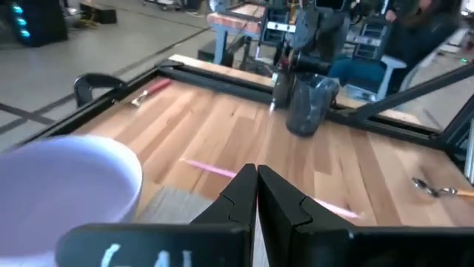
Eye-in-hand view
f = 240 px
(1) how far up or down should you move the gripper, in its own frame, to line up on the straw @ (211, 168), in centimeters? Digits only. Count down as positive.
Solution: 14.1
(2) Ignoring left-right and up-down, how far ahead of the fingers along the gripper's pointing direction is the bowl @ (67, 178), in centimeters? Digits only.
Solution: 15.7
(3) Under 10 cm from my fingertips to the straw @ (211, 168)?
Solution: Nope
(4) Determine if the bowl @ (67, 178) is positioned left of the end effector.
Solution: Yep
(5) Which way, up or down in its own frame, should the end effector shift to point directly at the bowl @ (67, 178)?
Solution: down
